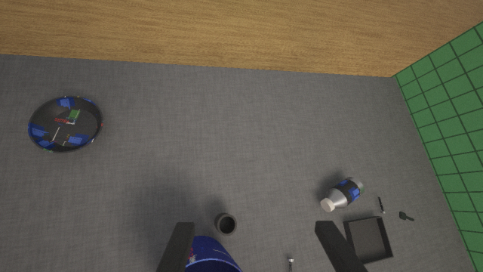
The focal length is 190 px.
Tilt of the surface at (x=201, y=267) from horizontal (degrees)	0 deg
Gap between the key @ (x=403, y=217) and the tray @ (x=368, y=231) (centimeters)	8.2 centimetres
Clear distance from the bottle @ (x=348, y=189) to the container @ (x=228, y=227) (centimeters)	22.2 centimetres
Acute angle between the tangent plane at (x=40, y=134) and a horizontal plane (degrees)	53 deg
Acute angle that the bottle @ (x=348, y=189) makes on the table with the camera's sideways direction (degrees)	27 deg
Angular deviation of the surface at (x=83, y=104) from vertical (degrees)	37 deg
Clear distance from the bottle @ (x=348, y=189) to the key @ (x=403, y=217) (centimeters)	15.9 centimetres
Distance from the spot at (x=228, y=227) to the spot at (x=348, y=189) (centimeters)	30.0 centimetres
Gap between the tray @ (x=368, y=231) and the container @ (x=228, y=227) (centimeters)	28.9 centimetres
